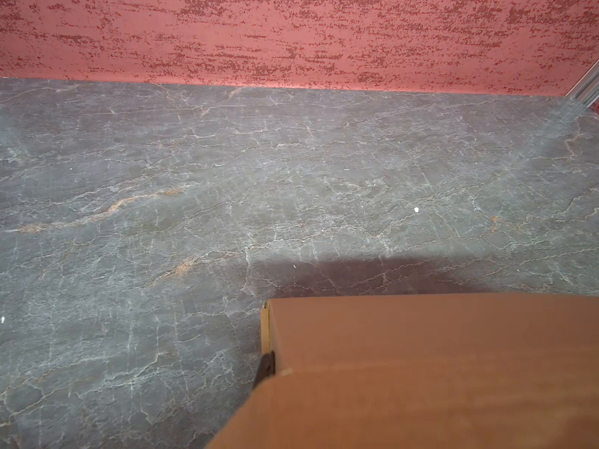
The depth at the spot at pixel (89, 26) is 38 cm.
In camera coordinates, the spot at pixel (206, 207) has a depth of 28 cm.
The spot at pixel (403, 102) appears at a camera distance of 48 cm.
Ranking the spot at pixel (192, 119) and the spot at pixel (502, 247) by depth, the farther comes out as the spot at pixel (192, 119).
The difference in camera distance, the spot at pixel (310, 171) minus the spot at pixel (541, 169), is -6 cm.
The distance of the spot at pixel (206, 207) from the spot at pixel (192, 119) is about 17 cm.
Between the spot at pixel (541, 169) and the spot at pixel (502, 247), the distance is 19 cm.
